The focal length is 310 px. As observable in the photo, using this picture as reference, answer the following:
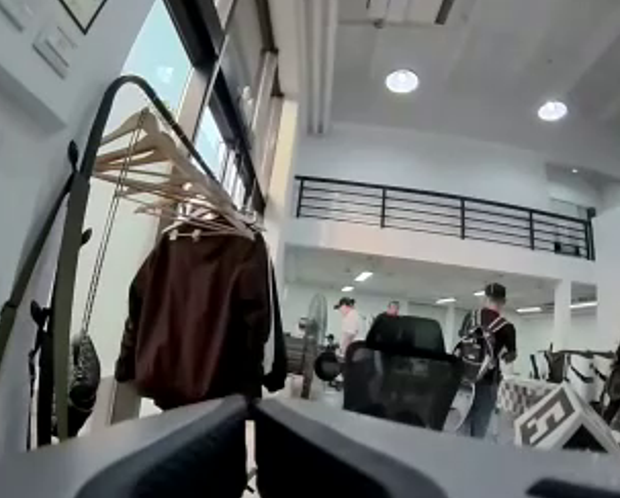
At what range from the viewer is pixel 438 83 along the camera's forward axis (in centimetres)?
494.8

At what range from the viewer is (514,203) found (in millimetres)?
5565

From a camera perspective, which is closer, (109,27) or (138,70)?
(109,27)

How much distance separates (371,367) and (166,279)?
0.986 metres

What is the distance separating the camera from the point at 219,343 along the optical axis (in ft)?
3.163

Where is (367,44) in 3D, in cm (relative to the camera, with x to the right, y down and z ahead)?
(100.1, -319.2, 439.2)

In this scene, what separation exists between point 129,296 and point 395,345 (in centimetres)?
118.7

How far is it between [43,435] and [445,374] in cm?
144.4

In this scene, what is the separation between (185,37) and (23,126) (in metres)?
1.506

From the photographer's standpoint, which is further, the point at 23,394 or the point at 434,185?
the point at 434,185

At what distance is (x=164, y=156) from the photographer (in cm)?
72.5

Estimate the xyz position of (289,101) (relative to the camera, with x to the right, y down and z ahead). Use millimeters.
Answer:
(-274, -2391, 4722)

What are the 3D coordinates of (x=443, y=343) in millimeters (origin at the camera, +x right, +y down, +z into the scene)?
(602, 415, 1339)

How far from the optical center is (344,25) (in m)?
4.122

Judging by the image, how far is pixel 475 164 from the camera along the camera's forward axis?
569.9cm

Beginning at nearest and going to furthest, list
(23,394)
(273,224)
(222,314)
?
1. (23,394)
2. (222,314)
3. (273,224)

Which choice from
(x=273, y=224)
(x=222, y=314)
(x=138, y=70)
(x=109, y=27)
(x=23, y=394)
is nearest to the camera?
(x=23, y=394)

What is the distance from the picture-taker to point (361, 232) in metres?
5.463

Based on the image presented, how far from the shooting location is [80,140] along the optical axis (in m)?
0.460

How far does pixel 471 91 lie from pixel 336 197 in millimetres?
3095

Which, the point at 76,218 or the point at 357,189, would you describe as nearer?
the point at 76,218

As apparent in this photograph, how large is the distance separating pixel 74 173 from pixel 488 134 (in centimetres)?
702.3

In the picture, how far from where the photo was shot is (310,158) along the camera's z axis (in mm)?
5696
